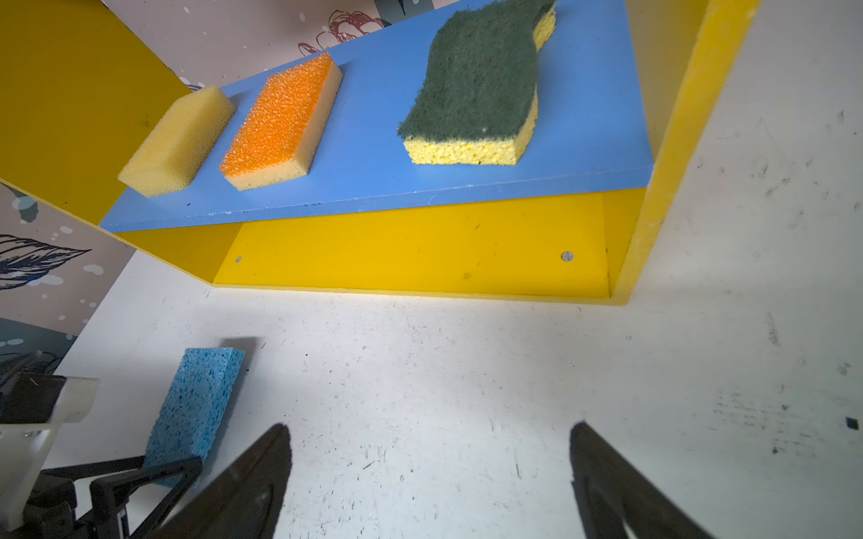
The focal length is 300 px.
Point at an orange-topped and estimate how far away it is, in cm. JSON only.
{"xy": [271, 154], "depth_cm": 21.5}
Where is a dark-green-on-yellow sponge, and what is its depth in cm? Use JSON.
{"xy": [469, 122], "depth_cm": 15.3}
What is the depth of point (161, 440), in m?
0.30
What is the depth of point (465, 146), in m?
0.16
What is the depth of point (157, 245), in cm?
37.0
